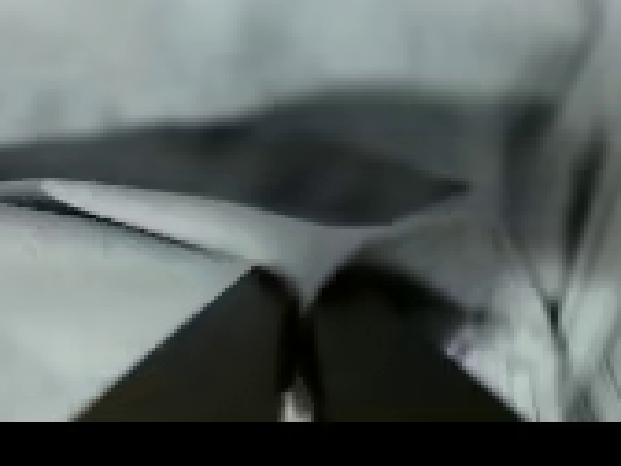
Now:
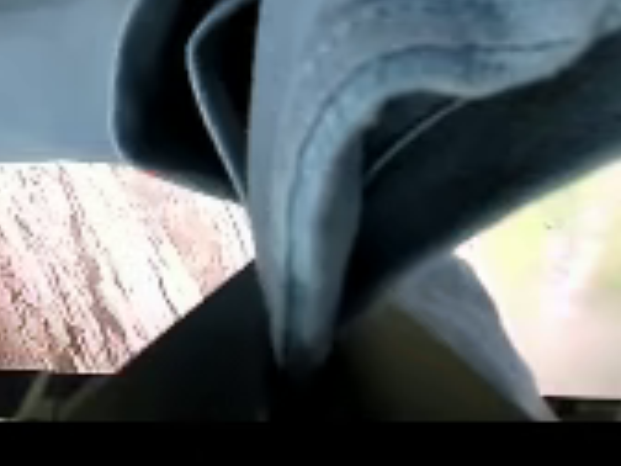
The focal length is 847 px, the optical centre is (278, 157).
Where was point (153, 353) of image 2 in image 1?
on the gripper
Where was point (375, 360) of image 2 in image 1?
on the gripper
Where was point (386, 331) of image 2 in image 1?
on the gripper
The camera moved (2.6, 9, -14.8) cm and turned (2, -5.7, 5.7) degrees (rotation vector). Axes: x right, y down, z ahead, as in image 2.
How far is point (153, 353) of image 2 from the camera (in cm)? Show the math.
Match in image 1: it moves with the camera, so can't triangulate
Depth ~ 11.8 cm
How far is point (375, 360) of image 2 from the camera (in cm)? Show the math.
Match in image 1: it moves with the camera, so can't triangulate
Depth ~ 11.5 cm
